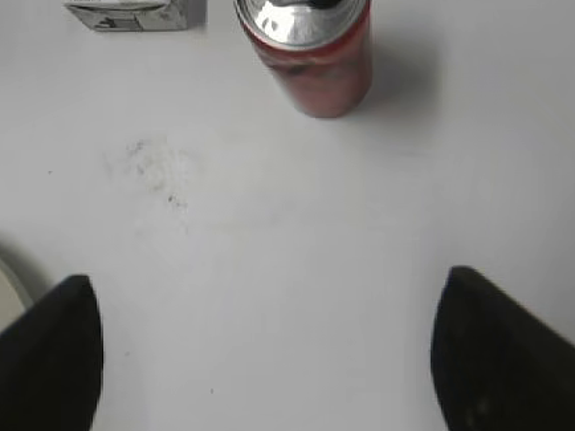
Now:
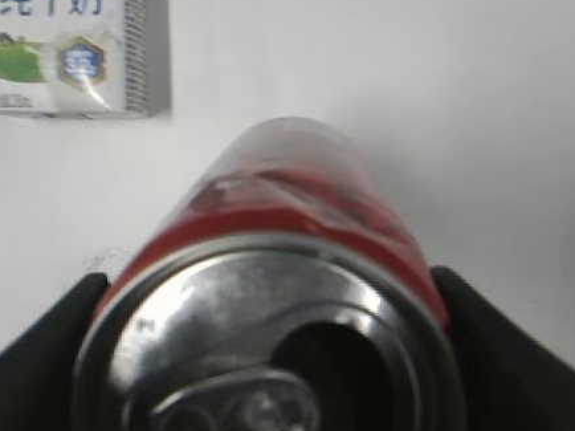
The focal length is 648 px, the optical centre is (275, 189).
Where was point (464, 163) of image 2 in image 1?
[439, 61]
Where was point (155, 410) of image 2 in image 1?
moved
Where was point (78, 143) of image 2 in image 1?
[132, 51]
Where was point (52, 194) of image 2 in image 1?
[108, 91]
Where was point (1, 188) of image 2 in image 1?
[69, 88]
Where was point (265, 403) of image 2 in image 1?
moved
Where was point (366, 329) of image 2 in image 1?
moved
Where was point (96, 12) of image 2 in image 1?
out of view
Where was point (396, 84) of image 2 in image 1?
[384, 0]
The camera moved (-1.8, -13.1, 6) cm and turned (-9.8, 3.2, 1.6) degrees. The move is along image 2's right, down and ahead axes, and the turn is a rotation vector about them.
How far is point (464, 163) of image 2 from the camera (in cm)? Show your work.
Match in image 1: (439, 61)
Lens distortion: small
With the camera's turn undone = (439, 61) rotated by (9.8, -3.2, -1.6) degrees = (403, -61)
Disparity in y = -61 - 163 = -224 px
Pixels from centre = -61 - 189 = -250 px
Depth = (focal length × move down - pixels from centre × move ahead) / disparity = (648 × (-13.1) - (-250) × 6) / (-224) = (-8488.8 - (-1500)) / (-224) = -6988.8 / (-224) = 31.2 cm
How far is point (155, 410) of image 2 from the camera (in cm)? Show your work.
Match in image 1: it moved, so can't triangulate
Depth ≈ 8.6 cm
